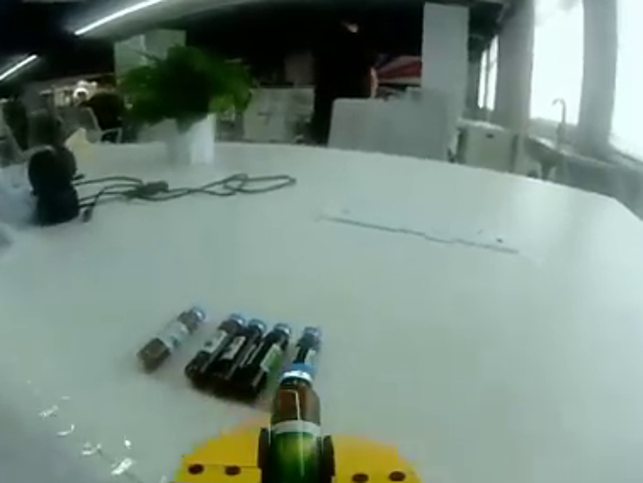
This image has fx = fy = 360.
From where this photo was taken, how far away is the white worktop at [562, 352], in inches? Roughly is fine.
10 inches

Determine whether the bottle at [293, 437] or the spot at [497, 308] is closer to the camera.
the bottle at [293, 437]

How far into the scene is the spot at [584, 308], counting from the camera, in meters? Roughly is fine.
0.31 meters

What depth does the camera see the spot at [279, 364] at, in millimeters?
247 millimeters

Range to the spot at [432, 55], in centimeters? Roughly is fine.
440 centimeters

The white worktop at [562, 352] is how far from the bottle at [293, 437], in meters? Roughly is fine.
0.27 meters

